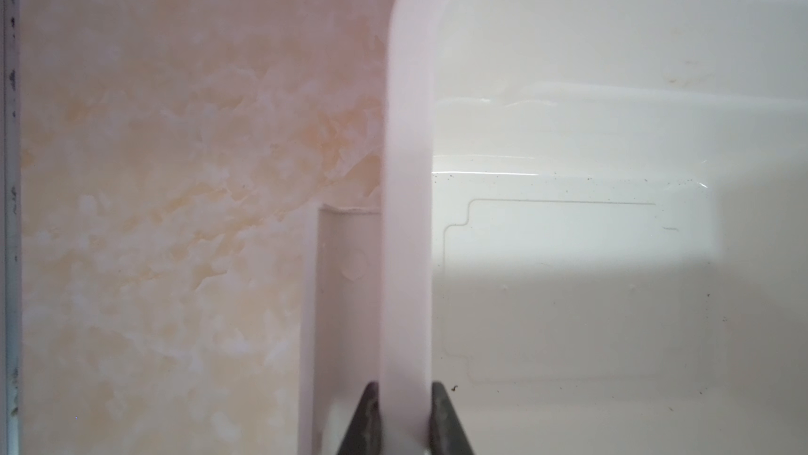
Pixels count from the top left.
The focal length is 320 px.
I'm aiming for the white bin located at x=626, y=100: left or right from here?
Right
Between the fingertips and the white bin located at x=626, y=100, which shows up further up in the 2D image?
The white bin located at x=626, y=100
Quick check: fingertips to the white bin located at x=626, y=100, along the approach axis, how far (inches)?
Approx. 4.0 inches
